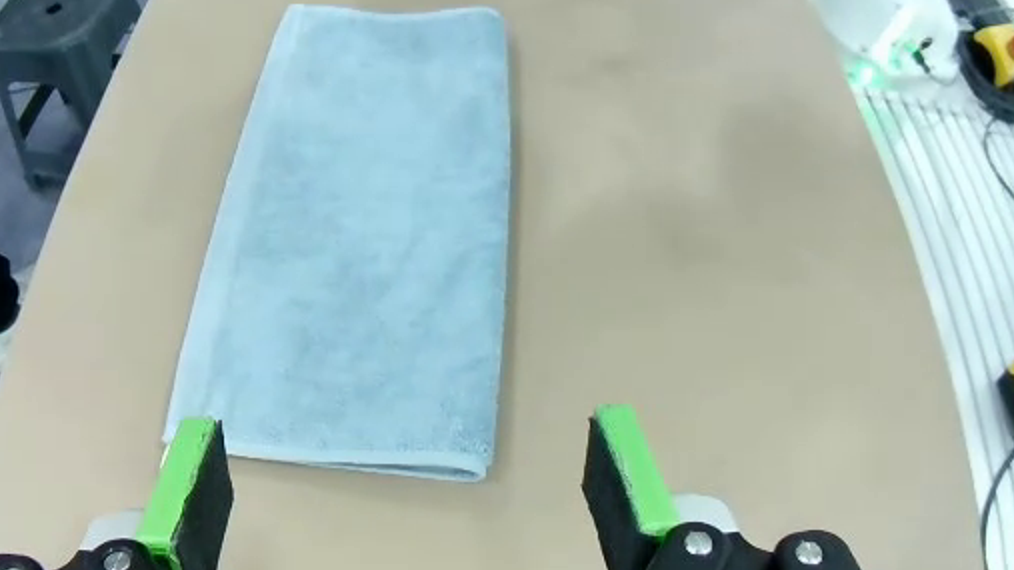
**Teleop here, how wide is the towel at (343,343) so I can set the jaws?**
About 17.6 cm

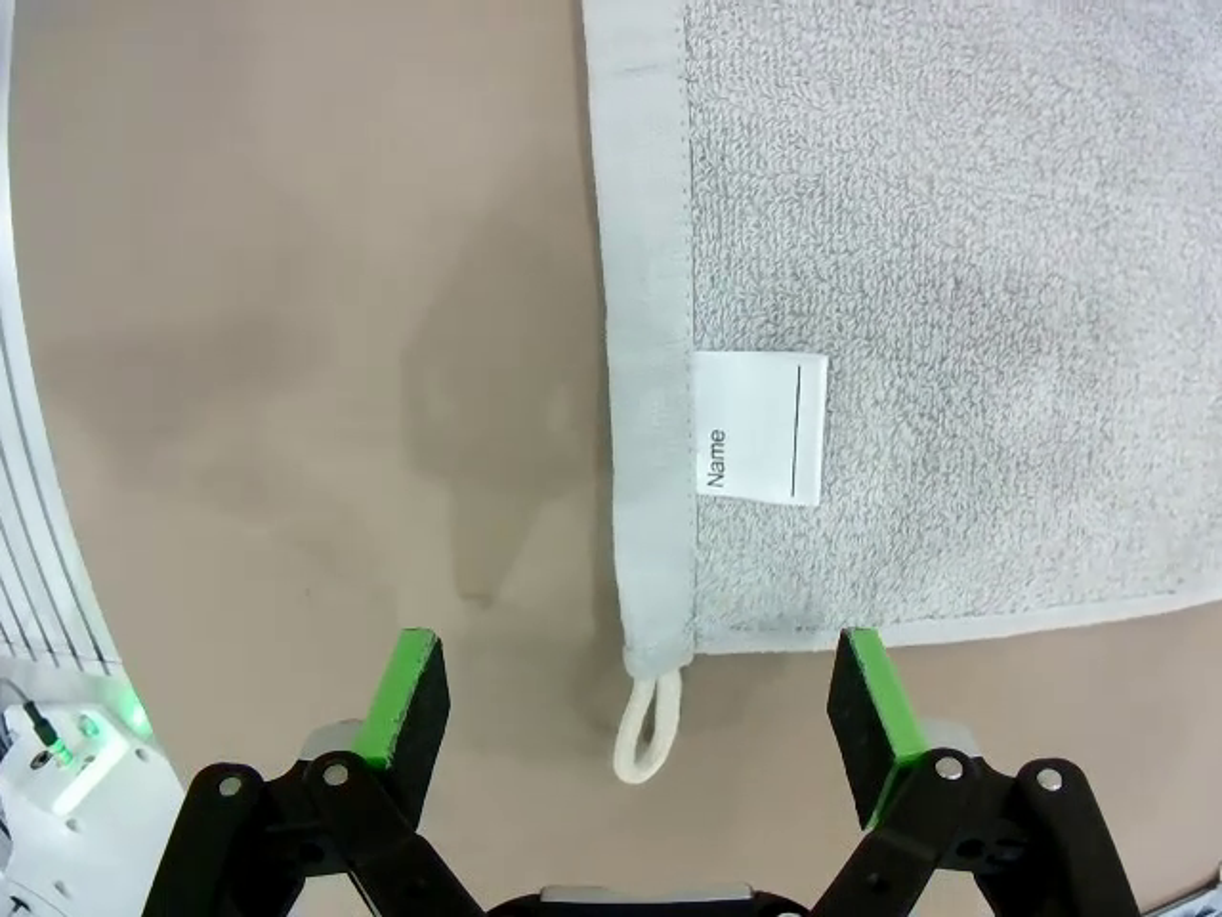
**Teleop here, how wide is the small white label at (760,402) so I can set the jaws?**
About 2.7 cm

